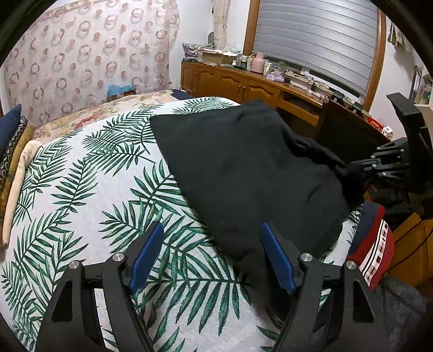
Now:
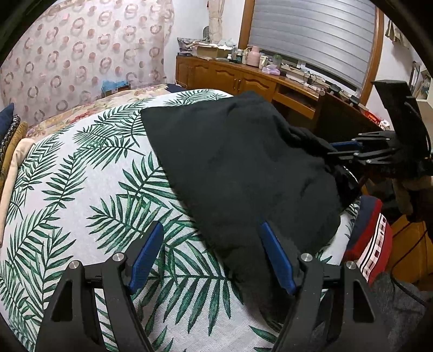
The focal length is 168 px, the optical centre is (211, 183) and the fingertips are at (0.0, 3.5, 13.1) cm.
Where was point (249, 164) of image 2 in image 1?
[258, 173]
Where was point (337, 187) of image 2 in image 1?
[343, 194]
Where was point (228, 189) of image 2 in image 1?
[236, 197]
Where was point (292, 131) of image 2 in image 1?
[297, 141]
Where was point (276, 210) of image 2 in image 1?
[281, 215]
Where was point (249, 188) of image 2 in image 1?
[256, 195]
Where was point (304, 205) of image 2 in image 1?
[309, 211]
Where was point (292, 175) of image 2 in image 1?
[297, 184]
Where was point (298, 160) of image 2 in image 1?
[303, 169]
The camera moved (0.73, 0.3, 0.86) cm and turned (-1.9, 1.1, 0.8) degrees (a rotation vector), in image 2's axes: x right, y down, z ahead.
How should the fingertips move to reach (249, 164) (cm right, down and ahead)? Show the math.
In image 1: (258, 173)
Lens distortion: small
Without the rotation = (258, 173) rotated by (1.9, -1.1, -0.8) degrees = (254, 167)
Shift in x = 254 - 249 = 5 px, too small to triangulate
Depth ≈ 16.6 cm
Right of the camera = (x - centre x) × depth / focal length = (249 - 211) × 16.6 / 168 = 3.8 cm
Down from the camera = (y - centre y) × depth / focal length = (164 - 183) × 16.6 / 168 = -1.9 cm
Offset = (right, down, depth) - fingertips = (3.8, -1.9, 16.6) - (0.0, 3.5, 13.1) = (3.8, -5.4, 3.5) cm
If I closed now, would that point be between the fingertips? no
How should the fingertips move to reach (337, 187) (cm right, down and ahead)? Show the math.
In image 1: (343, 194)
Lens distortion: too large to triangulate
Depth ≈ 16.8 cm
Right of the camera ≈ 15.8 cm
Down from the camera ≈ 0.5 cm
Offset = (right, down, depth) - fingertips = (15.8, 0.5, 16.8) - (0.0, 3.5, 13.1) = (15.8, -3.0, 3.7) cm
If I closed now, would that point be between the fingertips? no
